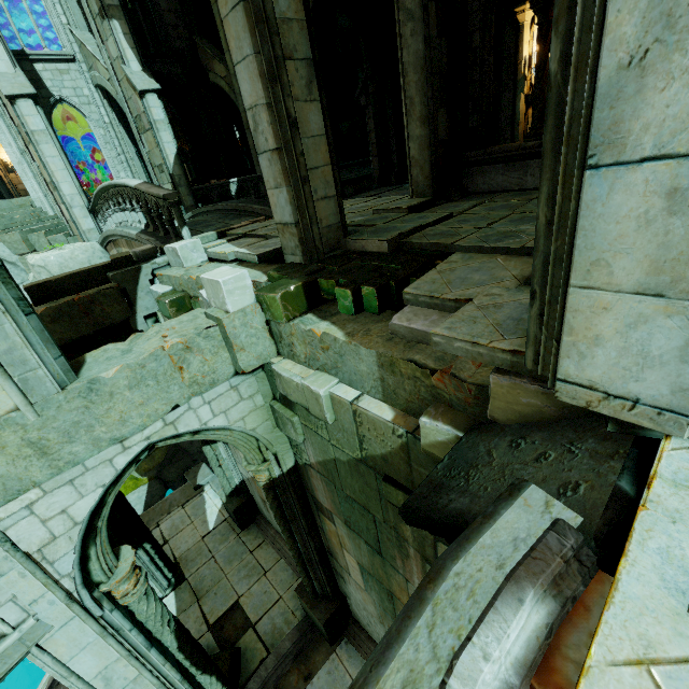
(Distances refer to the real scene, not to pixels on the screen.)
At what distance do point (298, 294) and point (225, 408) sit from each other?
1816 millimetres

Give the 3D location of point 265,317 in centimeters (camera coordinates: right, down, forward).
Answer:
(-98, -34, 428)

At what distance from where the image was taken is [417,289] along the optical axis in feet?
10.3

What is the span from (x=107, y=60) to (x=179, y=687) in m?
21.0

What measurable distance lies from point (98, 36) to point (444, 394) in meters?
20.5

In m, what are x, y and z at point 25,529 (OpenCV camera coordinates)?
(-3.08, 1.78, 3.32)

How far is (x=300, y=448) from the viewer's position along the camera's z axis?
5.18 meters

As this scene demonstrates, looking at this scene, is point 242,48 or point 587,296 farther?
point 242,48

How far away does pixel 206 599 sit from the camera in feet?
28.9

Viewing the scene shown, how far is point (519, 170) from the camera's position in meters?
6.00

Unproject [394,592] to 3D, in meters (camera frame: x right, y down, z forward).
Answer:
(0.74, 3.65, 5.07)

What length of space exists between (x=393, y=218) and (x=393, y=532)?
4.62m

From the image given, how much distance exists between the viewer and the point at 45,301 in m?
6.36

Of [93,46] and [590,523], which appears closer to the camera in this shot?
[590,523]

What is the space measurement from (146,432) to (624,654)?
4.22 metres

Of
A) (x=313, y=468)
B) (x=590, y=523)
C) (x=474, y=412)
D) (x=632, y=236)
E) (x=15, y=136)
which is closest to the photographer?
(x=632, y=236)

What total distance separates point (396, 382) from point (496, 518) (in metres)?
1.81

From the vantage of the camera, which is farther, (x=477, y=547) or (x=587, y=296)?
(x=587, y=296)

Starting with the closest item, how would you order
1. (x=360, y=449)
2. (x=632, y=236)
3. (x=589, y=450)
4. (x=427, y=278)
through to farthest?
(x=632, y=236) < (x=589, y=450) < (x=427, y=278) < (x=360, y=449)

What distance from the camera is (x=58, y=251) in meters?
12.8

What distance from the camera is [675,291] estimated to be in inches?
43.1

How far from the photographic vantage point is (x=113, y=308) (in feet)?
22.4

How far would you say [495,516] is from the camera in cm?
127
